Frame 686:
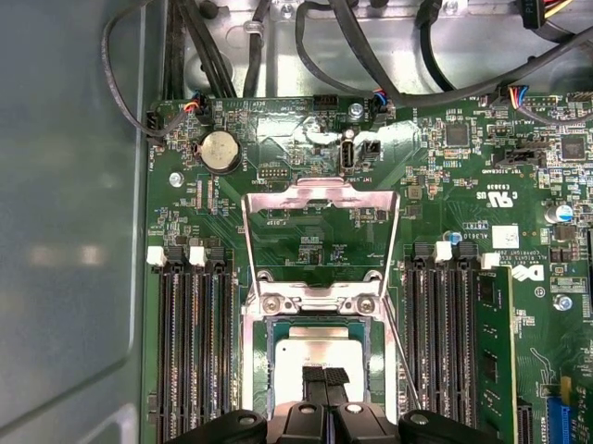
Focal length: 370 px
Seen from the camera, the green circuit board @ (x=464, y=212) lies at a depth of 19 centimetres.
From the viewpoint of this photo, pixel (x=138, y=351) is 18 centimetres away.
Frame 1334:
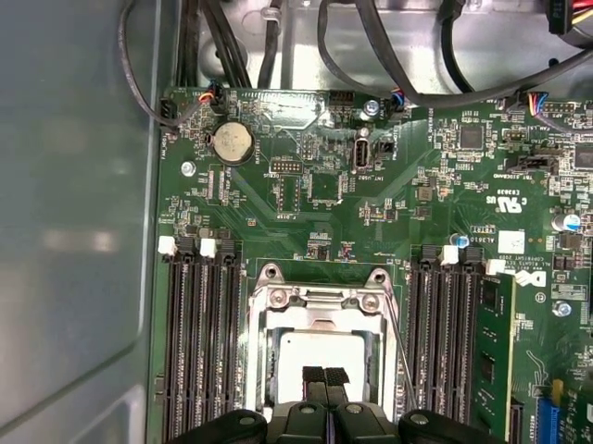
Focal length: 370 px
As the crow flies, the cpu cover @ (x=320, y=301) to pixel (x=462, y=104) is 12 centimetres.
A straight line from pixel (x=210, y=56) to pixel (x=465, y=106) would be 14 centimetres long.
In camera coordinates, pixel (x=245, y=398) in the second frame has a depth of 19 centimetres.
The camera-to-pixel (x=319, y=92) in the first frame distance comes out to 21 centimetres.
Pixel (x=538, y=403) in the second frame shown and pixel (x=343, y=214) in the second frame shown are 14 centimetres apart.
